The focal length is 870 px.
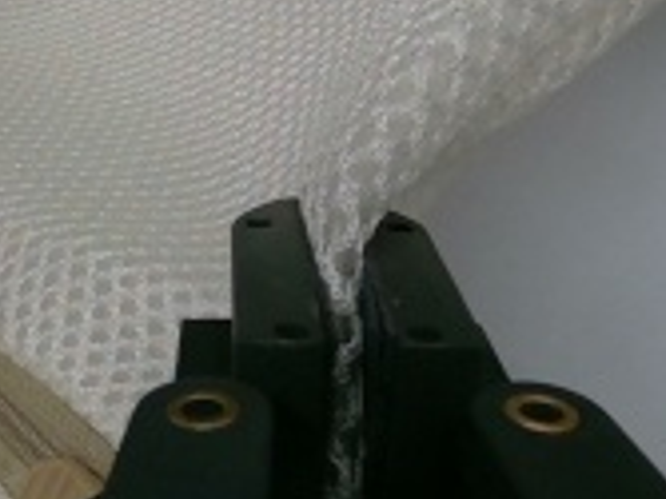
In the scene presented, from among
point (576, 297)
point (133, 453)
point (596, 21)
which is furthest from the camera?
point (576, 297)

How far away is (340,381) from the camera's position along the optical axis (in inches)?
3.46

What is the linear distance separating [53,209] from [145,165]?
2.2 centimetres

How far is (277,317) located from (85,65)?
0.13 meters

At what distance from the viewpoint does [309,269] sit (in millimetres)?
89

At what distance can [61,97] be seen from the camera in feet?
0.60

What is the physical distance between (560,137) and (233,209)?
0.227 feet

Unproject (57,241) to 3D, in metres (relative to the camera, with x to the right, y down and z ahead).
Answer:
(-0.047, -0.001, 0.145)

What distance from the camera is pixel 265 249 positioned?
3.64 inches

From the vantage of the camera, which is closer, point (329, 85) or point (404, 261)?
point (404, 261)

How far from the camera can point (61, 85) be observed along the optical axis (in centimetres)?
18.6

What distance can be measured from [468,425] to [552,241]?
0.10m

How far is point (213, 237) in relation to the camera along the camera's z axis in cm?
14.8

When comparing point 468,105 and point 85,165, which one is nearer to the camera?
point 468,105

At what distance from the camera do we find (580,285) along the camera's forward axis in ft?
0.53

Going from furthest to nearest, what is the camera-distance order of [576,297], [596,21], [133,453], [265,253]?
[576,297], [596,21], [265,253], [133,453]

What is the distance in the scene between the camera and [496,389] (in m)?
0.07

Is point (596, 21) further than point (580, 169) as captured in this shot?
No

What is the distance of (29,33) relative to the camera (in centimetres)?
19.9

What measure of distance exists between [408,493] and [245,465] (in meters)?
0.02

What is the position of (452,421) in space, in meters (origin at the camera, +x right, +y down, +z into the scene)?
(0.010, 0.015, 0.079)

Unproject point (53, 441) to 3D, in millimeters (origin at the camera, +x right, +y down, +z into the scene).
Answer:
(-37, 25, 112)
